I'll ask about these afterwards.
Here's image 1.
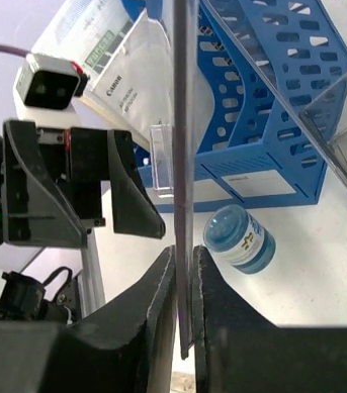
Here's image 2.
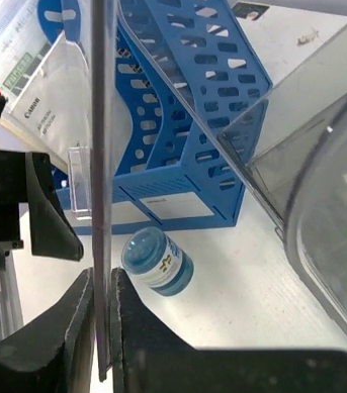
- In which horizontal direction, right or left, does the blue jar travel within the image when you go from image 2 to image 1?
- Right.
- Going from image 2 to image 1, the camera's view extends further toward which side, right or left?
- Left.
